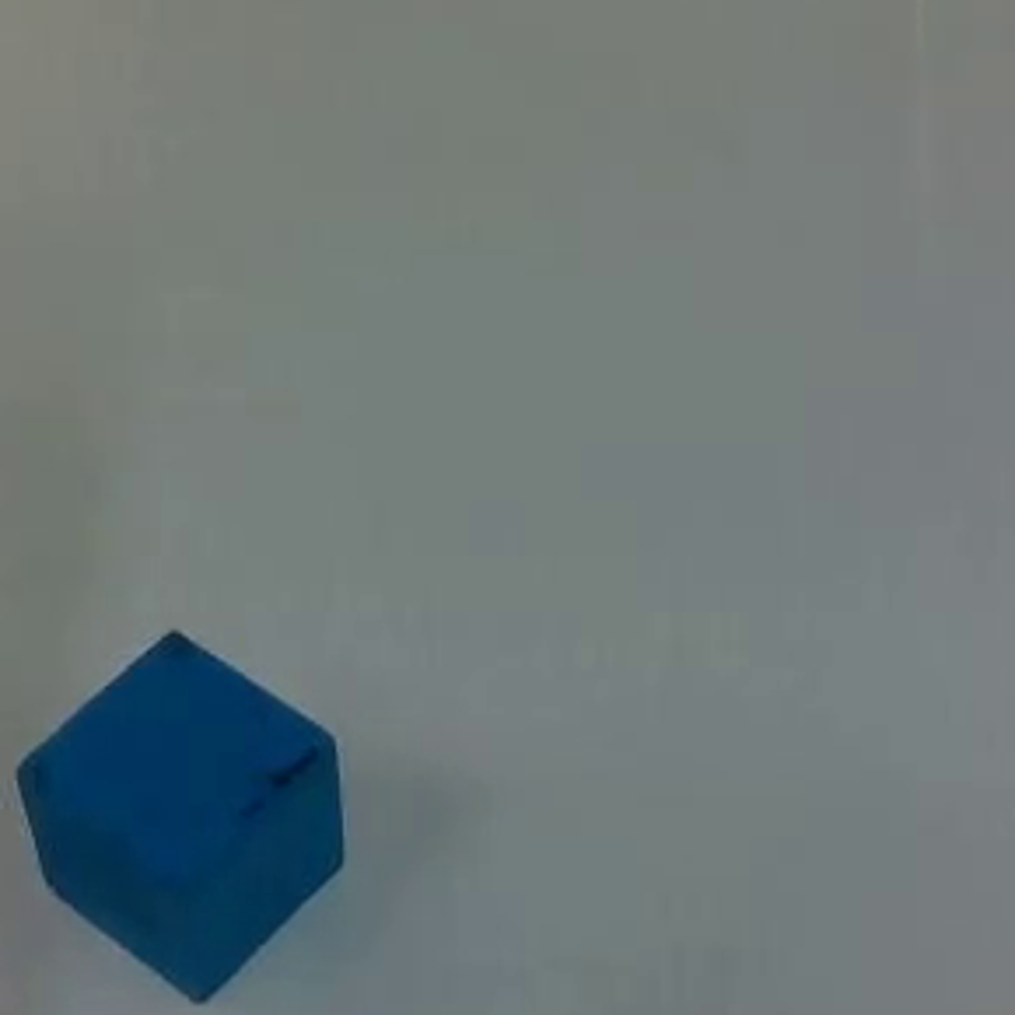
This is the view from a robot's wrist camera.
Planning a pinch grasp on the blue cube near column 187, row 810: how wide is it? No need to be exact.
66mm
